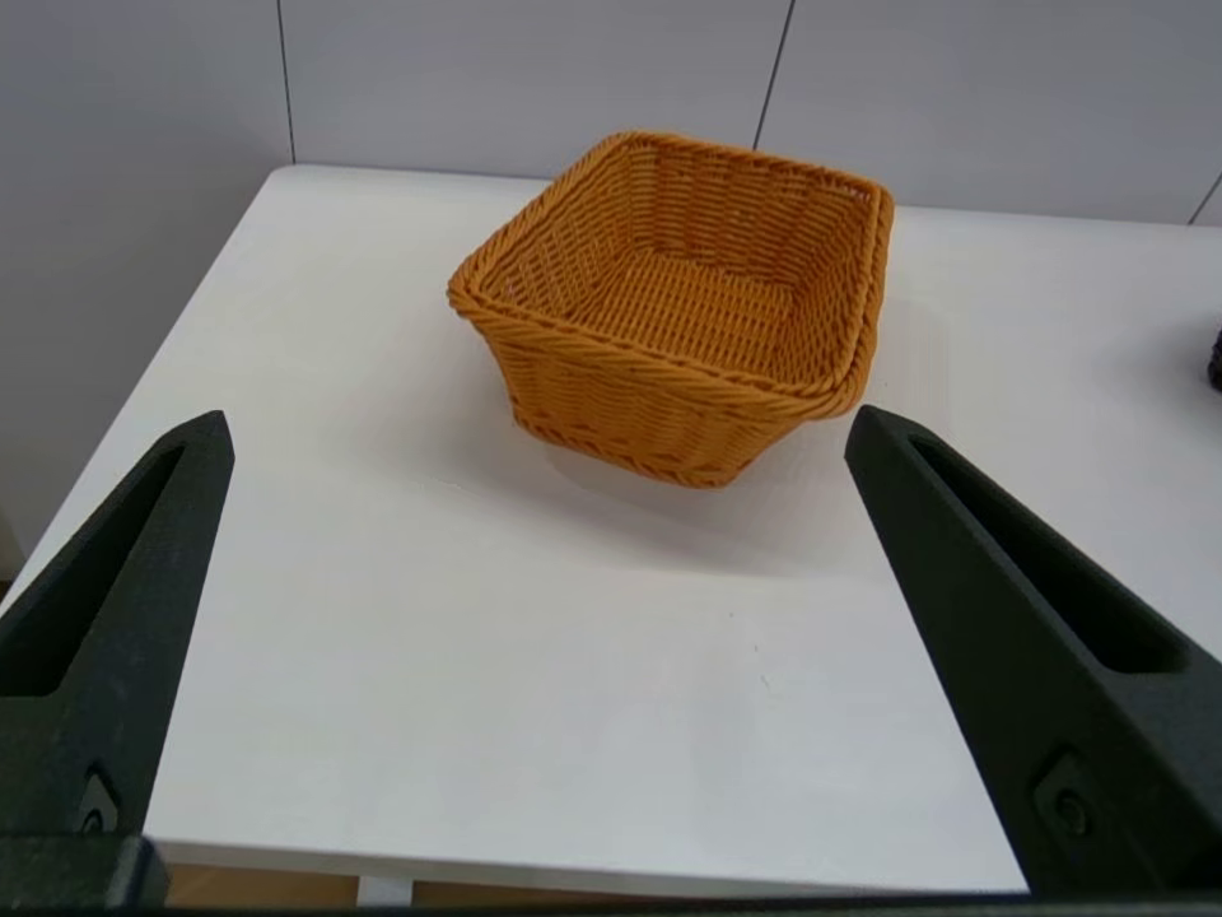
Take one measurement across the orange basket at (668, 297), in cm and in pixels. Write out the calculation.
True size ≈ 20.1 cm
Opposite edges: (467, 259), (872, 354)
Size in the image = √((872 - 467)² + (354 - 259)²) = 416 px
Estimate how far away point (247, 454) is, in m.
0.427
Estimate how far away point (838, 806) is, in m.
0.302
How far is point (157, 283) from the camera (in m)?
0.816
